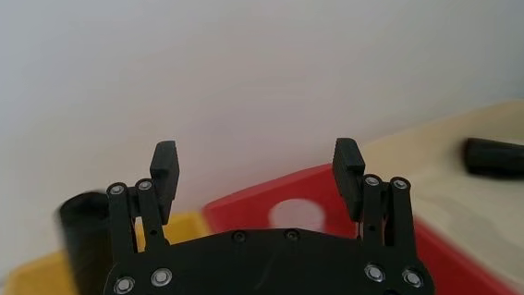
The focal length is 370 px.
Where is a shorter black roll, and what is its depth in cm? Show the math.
Location: (503, 157)
Endpoints: (498, 179), (503, 142)
Apparent size = sqrt((503 - 498)^2 + (179 - 142)^2) = 37 px
Real size ≈ 5.8 cm
Depth = focal length * real size / apparent size = 370 * 5.8 / 37 = 58.0 cm
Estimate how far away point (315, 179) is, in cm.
44.8
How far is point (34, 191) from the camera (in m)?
0.37
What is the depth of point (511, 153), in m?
0.55
